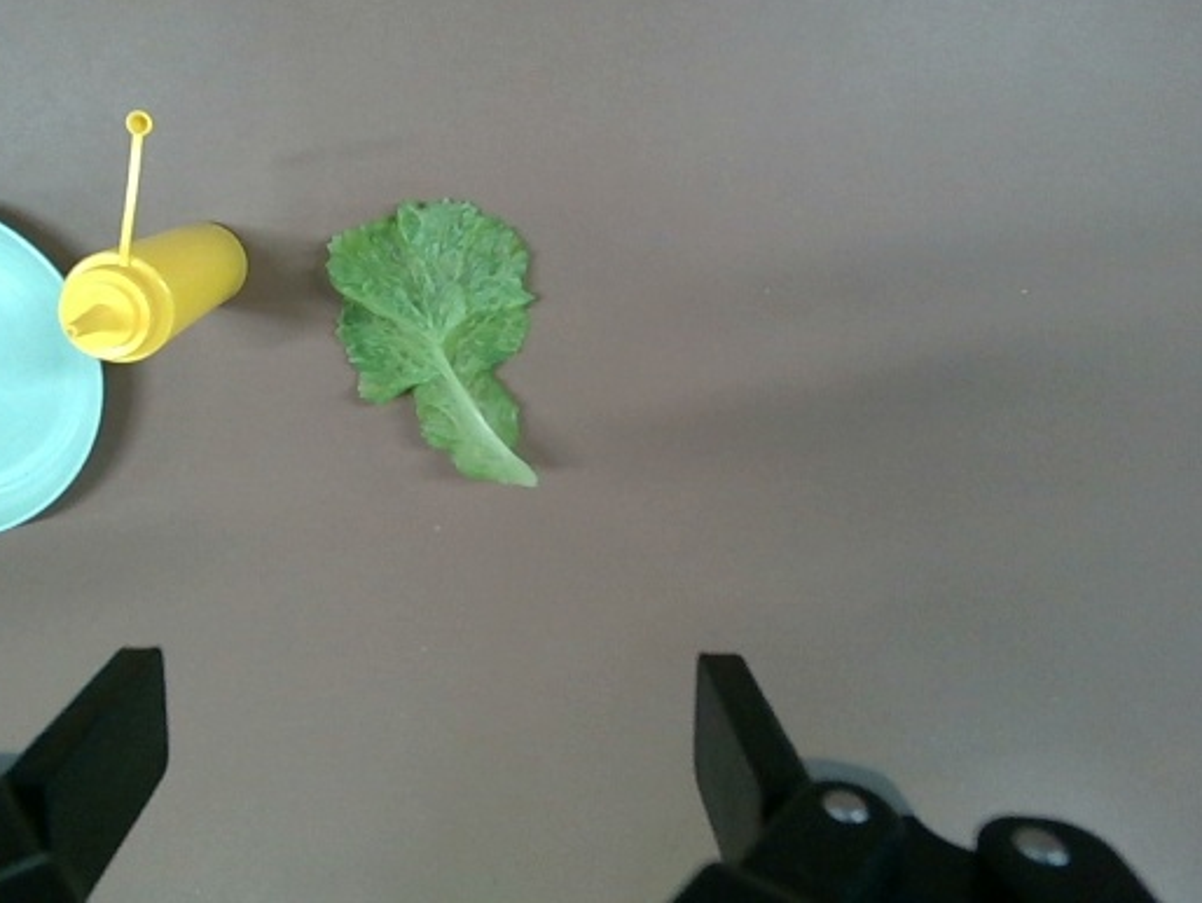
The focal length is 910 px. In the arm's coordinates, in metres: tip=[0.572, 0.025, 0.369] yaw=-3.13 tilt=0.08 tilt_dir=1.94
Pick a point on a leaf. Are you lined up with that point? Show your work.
Leaf: at (429, 277)
Spot straight below the gripper: (457, 336)
Offset right in the image ≈ -0.016 m
Offset up in the image ≈ 0.033 m
Image right, in the arm's axes = (cos(yaw), sin(yaw)) = (cos(-3.13), sin(-3.13)) = (-1.000, -0.012)
Image up, in the arm's axes = (-sin(yaw), cos(yaw)) = (0.012, -1.000)
Move = offset right * image right + offset up * image up = -0.016 * (-1.000, -0.012) + 0.033 * (0.012, -1.000) = (0.016, -0.033) m
Goal = tip + move = (0.572, 0.025) + (0.016, -0.033) = (0.588, -0.008) m
Length of the move = sqrt(0.016^2 + (-0.033)^2) = 0.037 m
Lined up (within 0.02 m)? 0.037 >= 0.02, so no
